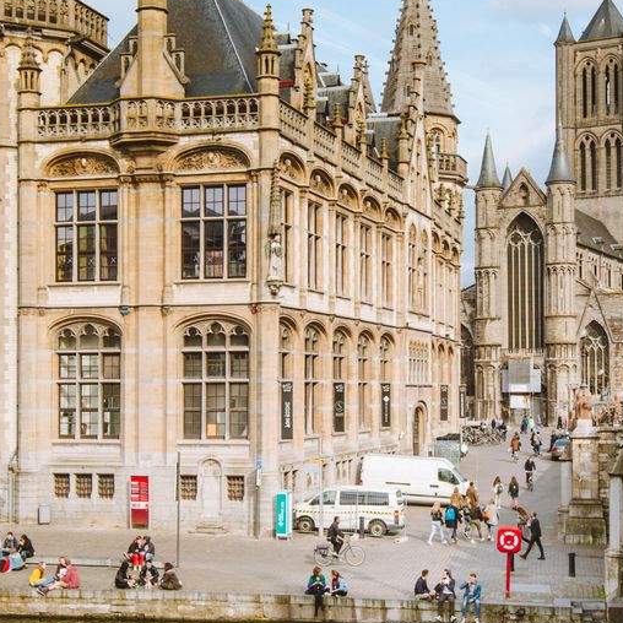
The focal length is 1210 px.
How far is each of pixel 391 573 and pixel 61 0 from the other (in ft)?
77.0

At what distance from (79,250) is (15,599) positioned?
13.8 meters

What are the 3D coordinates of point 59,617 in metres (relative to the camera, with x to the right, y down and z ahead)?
(-6.23, 7.56, 30.01)

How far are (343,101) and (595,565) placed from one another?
69.6 ft

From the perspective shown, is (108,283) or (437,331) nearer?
(108,283)

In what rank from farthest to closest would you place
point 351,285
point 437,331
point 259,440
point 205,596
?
point 437,331 > point 351,285 > point 259,440 > point 205,596

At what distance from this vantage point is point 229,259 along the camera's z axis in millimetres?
39053

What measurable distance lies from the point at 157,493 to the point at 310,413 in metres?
6.75

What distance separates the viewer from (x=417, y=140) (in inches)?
2254

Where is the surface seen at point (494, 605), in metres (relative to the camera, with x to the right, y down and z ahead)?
(4.31, 6.90, 28.49)

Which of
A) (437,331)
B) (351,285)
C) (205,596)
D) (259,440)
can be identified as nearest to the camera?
(205,596)

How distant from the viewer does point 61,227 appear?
40749mm

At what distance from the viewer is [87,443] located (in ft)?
132

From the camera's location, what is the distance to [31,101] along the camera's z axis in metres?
40.8

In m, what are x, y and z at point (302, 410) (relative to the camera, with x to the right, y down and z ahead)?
(-0.32, 3.38, 41.54)

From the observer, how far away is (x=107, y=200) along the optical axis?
132 ft

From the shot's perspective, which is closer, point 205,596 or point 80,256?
point 205,596

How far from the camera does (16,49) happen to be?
4196 centimetres

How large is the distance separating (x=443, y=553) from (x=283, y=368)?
333 inches

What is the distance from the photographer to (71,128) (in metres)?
40.4

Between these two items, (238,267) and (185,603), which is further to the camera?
(238,267)

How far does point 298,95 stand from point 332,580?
1848 cm

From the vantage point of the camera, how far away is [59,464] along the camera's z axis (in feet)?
132
